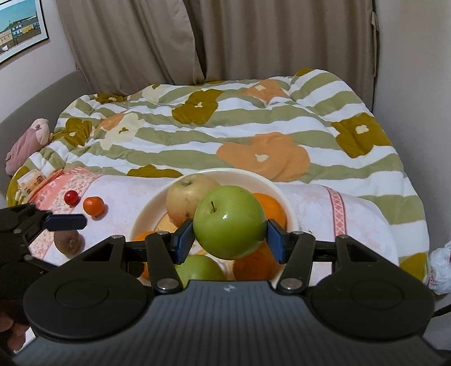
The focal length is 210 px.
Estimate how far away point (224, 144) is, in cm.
69.4
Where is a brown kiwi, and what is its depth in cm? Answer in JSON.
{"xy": [68, 241], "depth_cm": 23.7}
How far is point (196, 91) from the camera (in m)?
0.995
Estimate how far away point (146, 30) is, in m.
1.043
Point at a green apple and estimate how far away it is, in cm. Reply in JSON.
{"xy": [229, 224], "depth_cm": 11.8}
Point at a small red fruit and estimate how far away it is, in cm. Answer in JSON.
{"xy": [71, 197], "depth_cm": 33.1}
